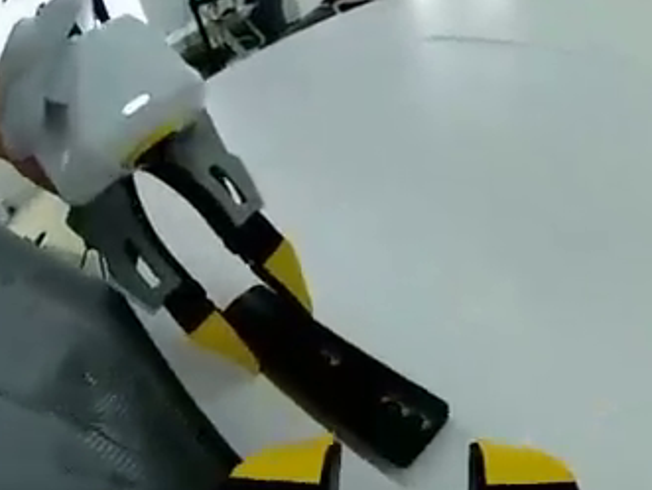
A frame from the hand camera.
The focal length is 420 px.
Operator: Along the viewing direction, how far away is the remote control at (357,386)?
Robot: 187 mm, roughly.
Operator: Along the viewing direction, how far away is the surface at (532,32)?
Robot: 509 mm, roughly.
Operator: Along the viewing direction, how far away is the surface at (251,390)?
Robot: 220 mm, roughly.
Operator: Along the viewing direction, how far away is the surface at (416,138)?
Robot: 361 mm, roughly.
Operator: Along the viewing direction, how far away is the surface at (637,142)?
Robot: 262 mm, roughly.
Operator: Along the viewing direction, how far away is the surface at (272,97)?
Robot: 575 mm, roughly.
